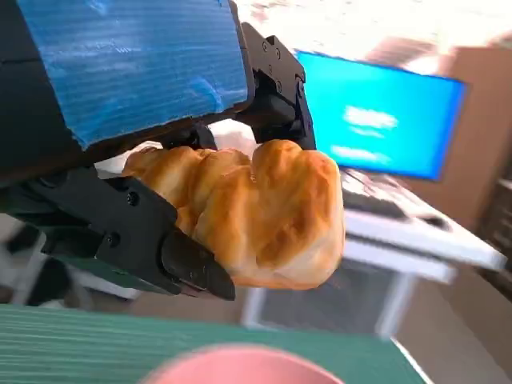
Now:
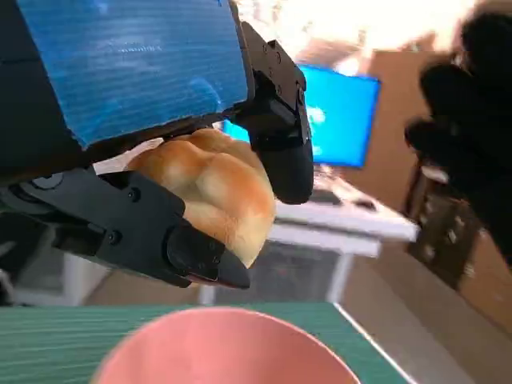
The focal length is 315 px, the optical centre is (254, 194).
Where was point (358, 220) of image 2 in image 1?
[424, 238]
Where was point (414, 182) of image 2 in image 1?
[494, 198]
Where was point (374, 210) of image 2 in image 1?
[444, 228]
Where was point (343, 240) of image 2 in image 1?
[405, 259]
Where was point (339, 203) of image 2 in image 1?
[403, 218]
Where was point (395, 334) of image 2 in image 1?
[461, 370]
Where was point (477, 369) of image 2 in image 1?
out of view
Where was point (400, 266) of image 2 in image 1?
[470, 291]
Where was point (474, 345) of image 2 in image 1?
out of view
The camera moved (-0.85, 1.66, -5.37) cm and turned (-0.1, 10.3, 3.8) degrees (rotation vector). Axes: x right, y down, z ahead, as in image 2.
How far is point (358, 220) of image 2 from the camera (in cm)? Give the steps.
Match in image 1: (424, 238)
Lens distortion: small
Corrected for the turn = (424, 238) rotated by (0.1, -10.3, -3.8) degrees = (359, 225)
Disparity in y = 225 − 220 = 5 px, too small to triangulate
Depth ≈ 105.1 cm
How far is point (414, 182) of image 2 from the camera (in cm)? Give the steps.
Match in image 1: (494, 198)
Lens distortion: small
Corrected for the turn = (494, 198) rotated by (0.1, -10.3, -3.8) degrees = (414, 185)
Disparity in y = 185 − 182 = 3 px, too small to triangulate
Depth ≈ 303.2 cm
